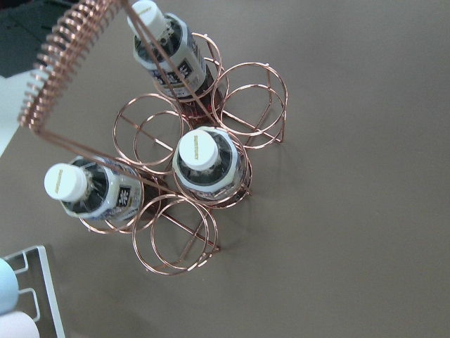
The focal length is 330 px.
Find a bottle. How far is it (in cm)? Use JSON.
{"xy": [209, 168], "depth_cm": 32.4}
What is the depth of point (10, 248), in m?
0.561
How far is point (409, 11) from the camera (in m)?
0.474
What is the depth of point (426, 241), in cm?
42.4
